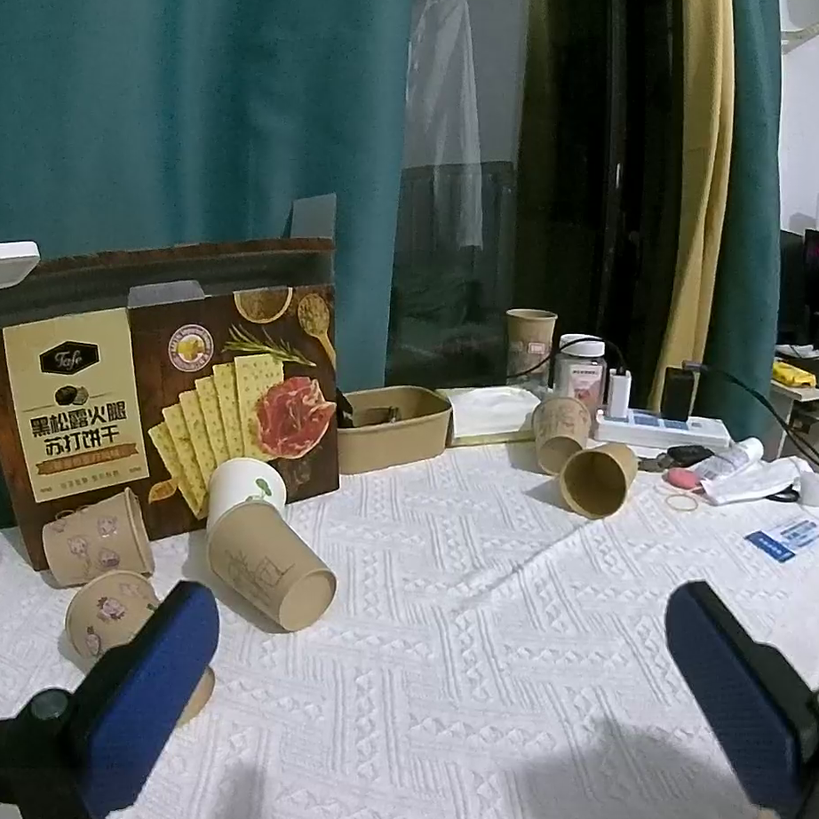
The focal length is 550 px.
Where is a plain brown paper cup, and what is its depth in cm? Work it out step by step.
Location: (596, 479)
Endpoints: (592, 449), (608, 515)
Span in pixels = √((608 − 592)² + (515 − 449)²) = 68 px
Actual span ≈ 6.8 cm
Depth = focal length × actual span ÷ span in pixels = 550 × 6.8 ÷ 68 = 55.0 cm
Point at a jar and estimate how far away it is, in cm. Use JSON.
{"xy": [581, 366], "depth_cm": 74.4}
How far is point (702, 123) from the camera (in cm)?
89.6
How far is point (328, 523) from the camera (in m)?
0.50
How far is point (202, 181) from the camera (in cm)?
50.6
